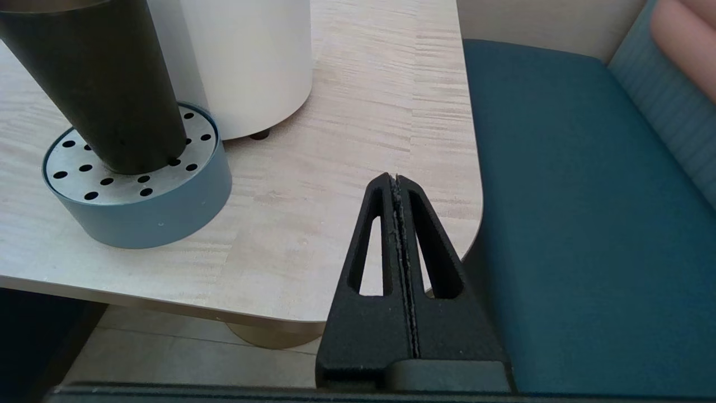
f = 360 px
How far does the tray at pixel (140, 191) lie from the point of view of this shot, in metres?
0.248 metres
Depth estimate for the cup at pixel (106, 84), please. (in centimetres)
20.3 centimetres
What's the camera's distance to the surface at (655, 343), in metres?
0.536 metres
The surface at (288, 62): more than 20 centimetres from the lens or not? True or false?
True
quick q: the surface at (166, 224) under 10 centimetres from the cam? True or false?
False
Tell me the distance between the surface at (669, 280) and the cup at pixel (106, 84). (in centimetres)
81.2 centimetres
